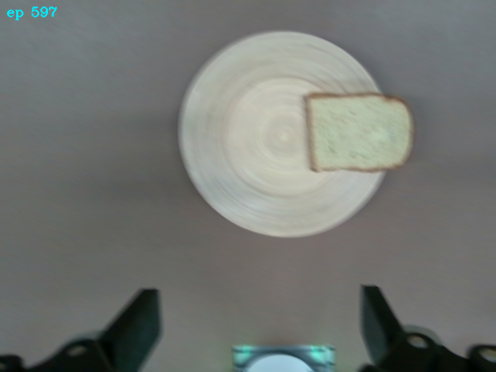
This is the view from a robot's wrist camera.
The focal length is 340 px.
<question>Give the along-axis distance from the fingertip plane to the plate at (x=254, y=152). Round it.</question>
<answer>Approx. 37 cm</answer>
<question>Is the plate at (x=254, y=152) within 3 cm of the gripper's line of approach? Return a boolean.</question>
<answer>False</answer>
